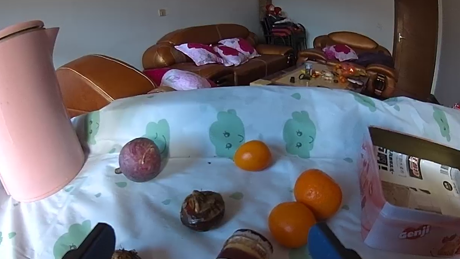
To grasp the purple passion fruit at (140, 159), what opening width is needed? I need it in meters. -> 0.048m
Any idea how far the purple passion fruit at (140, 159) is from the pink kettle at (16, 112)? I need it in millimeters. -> 162mm
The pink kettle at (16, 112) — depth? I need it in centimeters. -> 19.0cm
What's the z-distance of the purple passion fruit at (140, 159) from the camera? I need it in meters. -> 0.232m
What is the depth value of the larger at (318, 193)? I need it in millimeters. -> 176mm
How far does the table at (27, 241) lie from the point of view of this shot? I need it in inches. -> 7.0in
